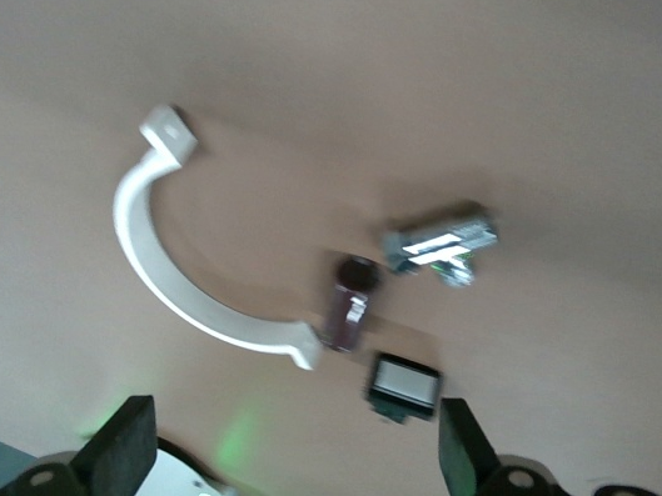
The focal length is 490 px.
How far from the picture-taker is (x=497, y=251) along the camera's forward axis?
26.9 cm

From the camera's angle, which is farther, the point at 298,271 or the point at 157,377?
the point at 157,377

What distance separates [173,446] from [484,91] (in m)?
0.525

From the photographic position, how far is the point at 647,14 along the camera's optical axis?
0.182 metres

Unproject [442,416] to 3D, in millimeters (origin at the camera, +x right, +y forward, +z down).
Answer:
(34, 147, 51)

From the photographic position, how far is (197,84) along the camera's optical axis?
0.254 metres

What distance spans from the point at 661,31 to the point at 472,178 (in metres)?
0.095

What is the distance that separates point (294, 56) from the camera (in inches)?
9.05

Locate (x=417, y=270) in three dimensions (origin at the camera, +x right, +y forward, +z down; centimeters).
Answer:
(4.7, 26.7, 1.2)

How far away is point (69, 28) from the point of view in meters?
0.253

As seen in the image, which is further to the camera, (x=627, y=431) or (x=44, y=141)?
(x=627, y=431)

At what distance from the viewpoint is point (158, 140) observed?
0.836 feet

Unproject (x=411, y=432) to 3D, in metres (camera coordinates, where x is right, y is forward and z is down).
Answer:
(0.067, 0.409, 0.156)

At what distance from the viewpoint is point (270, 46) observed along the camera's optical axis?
0.754 feet

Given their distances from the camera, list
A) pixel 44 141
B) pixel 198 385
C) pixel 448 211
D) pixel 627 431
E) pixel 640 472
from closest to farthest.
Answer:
pixel 448 211, pixel 44 141, pixel 627 431, pixel 640 472, pixel 198 385

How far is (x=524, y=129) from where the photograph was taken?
0.729 feet

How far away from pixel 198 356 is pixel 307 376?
0.329ft

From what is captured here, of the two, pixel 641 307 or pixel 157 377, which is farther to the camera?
pixel 157 377

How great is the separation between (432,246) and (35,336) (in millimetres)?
429

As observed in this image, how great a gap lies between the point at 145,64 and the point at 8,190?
17.8cm

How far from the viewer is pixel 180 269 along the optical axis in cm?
35.6

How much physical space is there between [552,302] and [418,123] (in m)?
0.135

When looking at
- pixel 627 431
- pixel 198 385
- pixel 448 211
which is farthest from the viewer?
pixel 198 385
